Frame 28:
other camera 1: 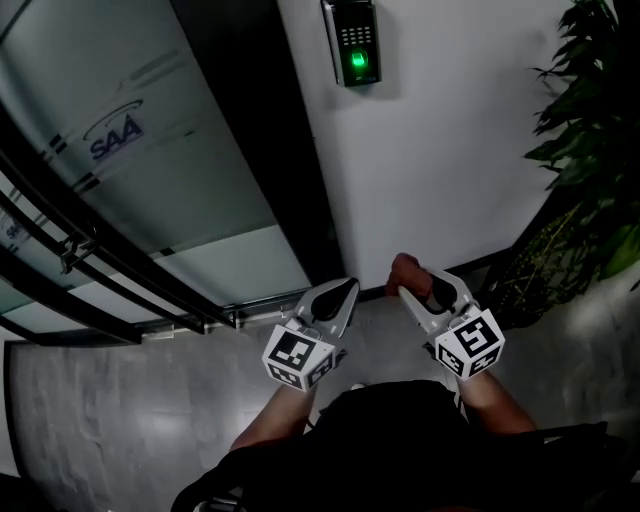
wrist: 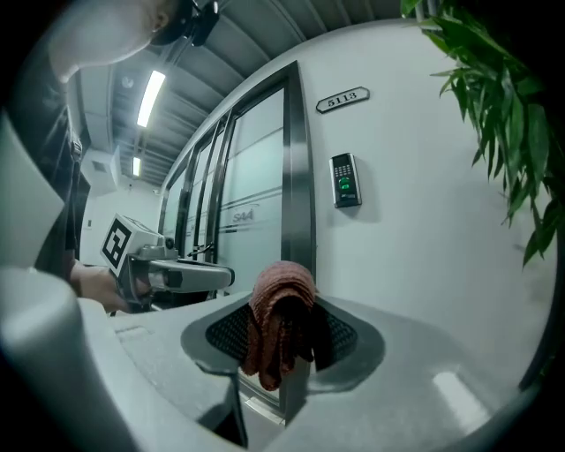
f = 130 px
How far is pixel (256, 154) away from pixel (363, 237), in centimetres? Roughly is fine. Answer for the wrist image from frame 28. 81 cm
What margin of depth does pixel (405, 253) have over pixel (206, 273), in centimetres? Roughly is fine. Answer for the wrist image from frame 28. 16 cm
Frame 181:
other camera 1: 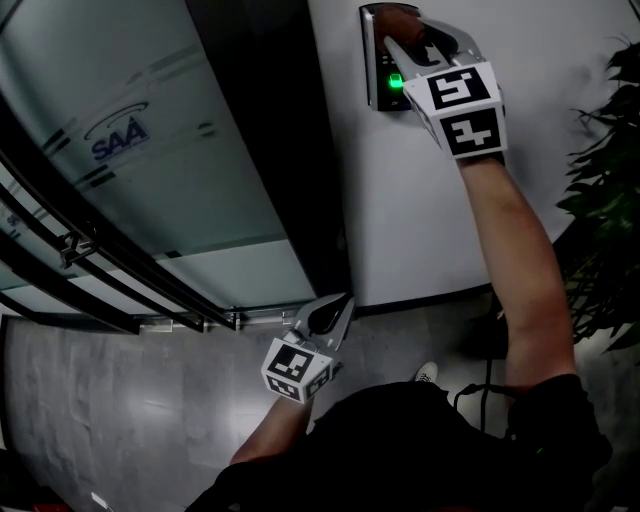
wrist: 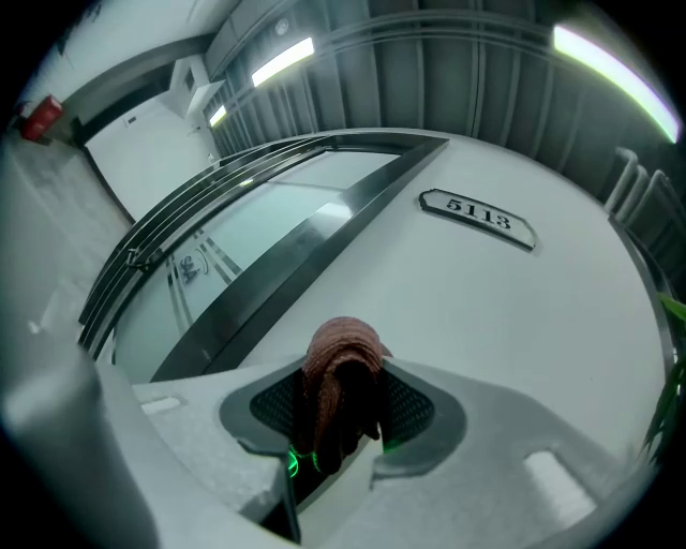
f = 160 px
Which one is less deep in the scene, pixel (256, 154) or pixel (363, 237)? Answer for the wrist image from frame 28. pixel (363, 237)
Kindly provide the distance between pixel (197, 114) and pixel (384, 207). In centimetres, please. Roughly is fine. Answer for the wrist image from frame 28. 304 cm
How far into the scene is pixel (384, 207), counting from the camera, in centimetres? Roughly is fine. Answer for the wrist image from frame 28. 35 cm
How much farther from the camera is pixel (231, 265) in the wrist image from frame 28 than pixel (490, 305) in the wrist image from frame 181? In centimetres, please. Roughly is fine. 63 cm
